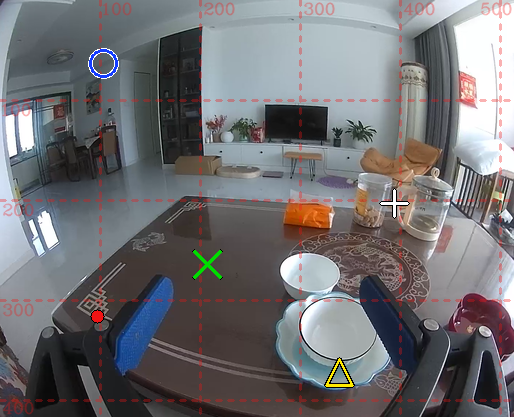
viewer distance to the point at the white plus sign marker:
61 cm.
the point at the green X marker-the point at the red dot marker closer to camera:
The point at the red dot marker.
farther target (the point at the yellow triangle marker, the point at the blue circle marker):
The point at the blue circle marker.
